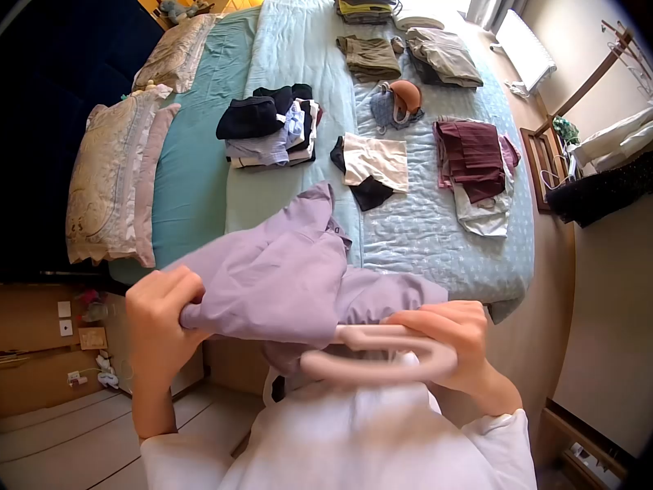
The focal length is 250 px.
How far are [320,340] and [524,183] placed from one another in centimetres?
100.3

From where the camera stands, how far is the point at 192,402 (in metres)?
1.07

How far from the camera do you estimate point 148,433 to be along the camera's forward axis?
0.20 m

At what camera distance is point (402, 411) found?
0.23 m

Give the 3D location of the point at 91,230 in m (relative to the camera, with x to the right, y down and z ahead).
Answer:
(-0.818, -0.060, 0.593)

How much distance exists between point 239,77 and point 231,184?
55.1 centimetres

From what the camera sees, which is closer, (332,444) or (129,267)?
(332,444)

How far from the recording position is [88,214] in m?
0.59

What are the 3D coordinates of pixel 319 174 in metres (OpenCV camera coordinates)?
(-0.021, -0.232, 0.804)

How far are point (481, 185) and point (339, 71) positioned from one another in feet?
2.21

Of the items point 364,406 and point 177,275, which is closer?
point 177,275

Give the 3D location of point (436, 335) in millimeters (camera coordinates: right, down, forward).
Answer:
(83, 66, 168)

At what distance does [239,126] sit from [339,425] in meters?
0.79

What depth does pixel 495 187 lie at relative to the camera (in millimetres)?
693

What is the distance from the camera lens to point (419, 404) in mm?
237

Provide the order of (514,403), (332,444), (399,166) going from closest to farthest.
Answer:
1. (332,444)
2. (514,403)
3. (399,166)

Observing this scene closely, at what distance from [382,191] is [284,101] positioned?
1.370 feet

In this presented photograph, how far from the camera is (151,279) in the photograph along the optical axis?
18.3cm

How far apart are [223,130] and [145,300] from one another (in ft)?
2.33

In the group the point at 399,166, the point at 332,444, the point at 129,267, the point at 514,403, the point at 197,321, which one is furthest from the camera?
the point at 129,267

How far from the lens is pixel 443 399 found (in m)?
0.35

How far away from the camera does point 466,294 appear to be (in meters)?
0.73

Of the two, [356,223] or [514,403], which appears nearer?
[514,403]
